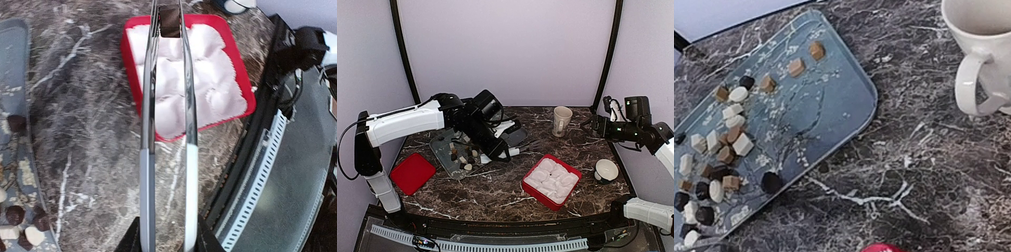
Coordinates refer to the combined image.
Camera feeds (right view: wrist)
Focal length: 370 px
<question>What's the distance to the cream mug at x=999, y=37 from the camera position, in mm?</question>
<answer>Roughly 258 mm</answer>
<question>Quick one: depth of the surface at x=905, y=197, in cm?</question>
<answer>Roughly 39.0 cm</answer>
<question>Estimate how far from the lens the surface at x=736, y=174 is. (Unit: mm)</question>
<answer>Roughly 548 mm</answer>
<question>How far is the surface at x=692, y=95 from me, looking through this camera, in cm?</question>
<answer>Roughly 77.6 cm</answer>
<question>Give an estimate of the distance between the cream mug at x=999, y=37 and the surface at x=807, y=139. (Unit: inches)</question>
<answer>Roughly 12.1 in</answer>
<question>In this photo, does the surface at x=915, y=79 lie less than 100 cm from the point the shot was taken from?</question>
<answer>Yes</answer>
